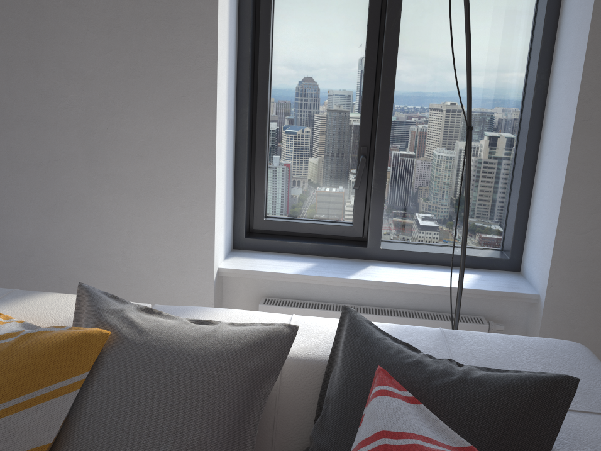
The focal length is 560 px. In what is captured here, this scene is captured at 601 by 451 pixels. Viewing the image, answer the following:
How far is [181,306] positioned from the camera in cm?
160

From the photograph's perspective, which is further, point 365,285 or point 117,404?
point 365,285

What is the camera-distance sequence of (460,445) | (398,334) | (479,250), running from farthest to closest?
(479,250), (398,334), (460,445)

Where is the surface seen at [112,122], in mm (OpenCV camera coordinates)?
(-738, -402, 2173)

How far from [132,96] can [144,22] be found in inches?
10.9

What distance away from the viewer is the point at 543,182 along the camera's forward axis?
2.27 meters

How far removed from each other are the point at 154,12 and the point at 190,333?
1.35 meters

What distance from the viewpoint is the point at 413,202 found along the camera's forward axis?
259 centimetres

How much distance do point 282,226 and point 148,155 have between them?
2.41 feet

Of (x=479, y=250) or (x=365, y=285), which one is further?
(x=479, y=250)

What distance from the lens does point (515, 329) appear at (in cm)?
235

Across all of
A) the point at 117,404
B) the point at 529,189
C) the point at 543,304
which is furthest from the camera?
the point at 529,189

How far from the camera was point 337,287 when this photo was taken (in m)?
2.39

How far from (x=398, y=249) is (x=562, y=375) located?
4.88 feet

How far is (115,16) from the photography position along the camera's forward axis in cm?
207

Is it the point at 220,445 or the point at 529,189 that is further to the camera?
the point at 529,189

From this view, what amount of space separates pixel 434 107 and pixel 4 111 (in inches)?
70.9

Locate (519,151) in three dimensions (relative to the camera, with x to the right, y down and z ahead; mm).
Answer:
(956, -321, 2446)

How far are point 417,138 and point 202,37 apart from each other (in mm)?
1051

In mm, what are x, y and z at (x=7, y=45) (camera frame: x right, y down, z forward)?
(-1135, -698, 2142)

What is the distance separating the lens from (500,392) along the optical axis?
3.44 feet

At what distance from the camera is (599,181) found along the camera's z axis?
2036 mm

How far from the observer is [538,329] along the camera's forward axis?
86.8 inches
